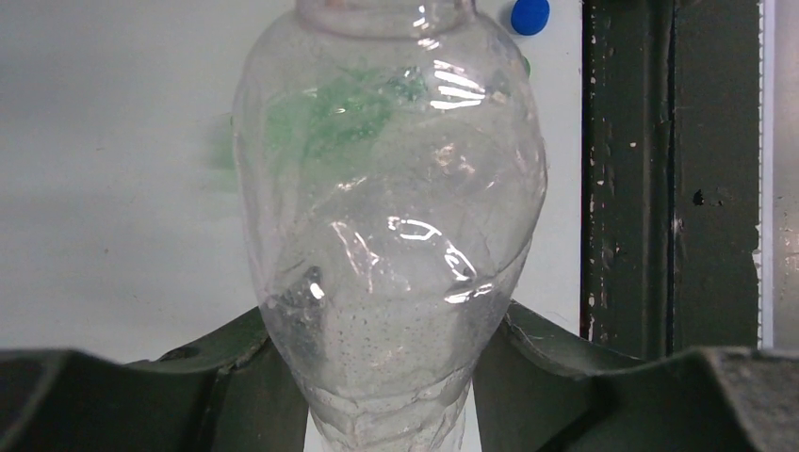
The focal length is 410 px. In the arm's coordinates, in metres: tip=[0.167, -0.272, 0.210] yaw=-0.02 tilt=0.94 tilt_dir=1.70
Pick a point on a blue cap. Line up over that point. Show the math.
Blue cap: pixel (525, 19)
Going straight down, the gripper lands at: (443, 257)
Offset right in the image ≈ 0.069 m
Offset up in the image ≈ 0.197 m
Image right, in the arm's axes = (cos(yaw), sin(yaw)) = (cos(-0.02), sin(-0.02)) = (1.000, -0.020)
Image up, in the arm's axes = (-sin(yaw), cos(yaw)) = (0.020, 1.000)
Move = offset right · image right + offset up · image up = 0.069 · (1.000, -0.020) + 0.197 · (0.020, 1.000) = (0.073, 0.196) m
Target = tip + move = (0.167, -0.272) + (0.073, 0.196) = (0.240, -0.076) m
Distance to move = √(0.073² + 0.196²) = 0.209 m
Lined up before the move (within 0.02 m)? 0.209 ≥ 0.02, so no
